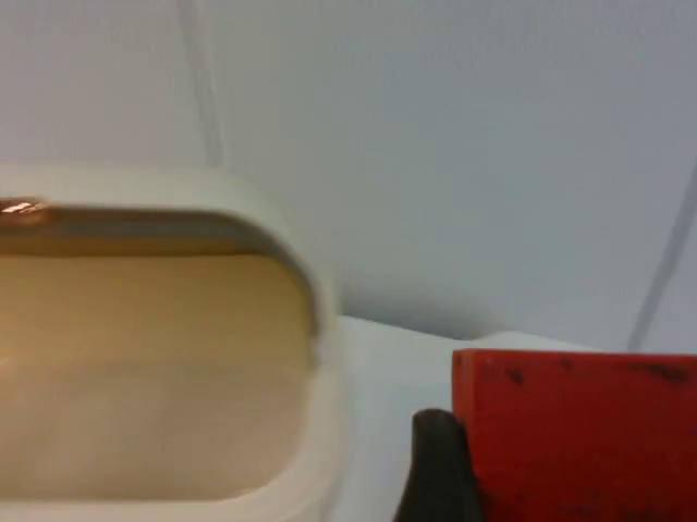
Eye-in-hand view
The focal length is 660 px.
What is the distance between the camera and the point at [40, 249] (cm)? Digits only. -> 53.1
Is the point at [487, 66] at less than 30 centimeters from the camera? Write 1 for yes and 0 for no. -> 0
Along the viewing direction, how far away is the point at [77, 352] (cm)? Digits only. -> 59.1
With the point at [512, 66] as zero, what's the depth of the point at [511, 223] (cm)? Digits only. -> 9.2
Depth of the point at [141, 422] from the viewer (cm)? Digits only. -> 55.0
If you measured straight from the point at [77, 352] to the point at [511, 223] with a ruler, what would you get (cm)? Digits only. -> 39.8
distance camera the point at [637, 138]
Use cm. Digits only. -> 49.7
